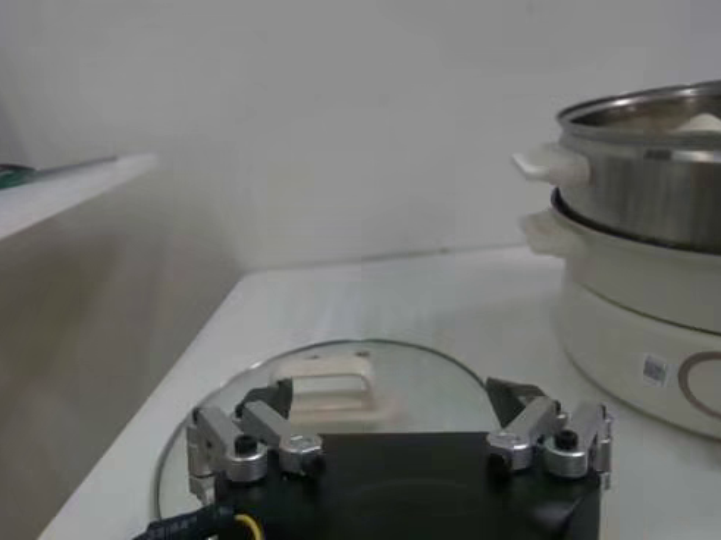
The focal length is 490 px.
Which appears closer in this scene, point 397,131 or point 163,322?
point 397,131

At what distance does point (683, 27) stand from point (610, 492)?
1.932 feet

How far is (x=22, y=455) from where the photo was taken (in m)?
0.995

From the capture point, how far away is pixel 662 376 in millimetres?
338

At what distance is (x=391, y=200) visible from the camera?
2.385 ft

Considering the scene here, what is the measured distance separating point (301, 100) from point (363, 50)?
4.25 inches

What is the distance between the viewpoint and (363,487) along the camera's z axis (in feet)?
0.477

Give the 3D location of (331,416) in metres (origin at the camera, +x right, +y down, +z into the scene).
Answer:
(-0.023, 0.117, 0.387)

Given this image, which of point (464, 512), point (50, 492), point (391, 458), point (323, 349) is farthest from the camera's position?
point (50, 492)

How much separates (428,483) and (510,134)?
0.615 meters

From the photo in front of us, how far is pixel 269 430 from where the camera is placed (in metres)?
0.170

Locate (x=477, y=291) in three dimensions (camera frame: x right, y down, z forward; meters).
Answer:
(0.149, 0.027, 0.612)

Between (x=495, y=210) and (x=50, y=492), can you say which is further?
(x=50, y=492)

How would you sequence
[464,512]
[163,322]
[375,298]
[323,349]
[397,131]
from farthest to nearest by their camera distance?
[163,322] → [397,131] → [375,298] → [323,349] → [464,512]

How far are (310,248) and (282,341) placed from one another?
23.6cm

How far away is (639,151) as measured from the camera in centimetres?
30.4

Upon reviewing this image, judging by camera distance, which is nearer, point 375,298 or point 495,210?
point 375,298

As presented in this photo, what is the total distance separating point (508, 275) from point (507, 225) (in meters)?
0.113

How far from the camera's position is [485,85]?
653mm

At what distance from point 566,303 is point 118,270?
2.316ft

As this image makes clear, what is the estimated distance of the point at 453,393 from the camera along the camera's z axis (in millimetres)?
424

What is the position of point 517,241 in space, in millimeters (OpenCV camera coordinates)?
(237, -43, 730)

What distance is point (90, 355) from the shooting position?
0.885 m
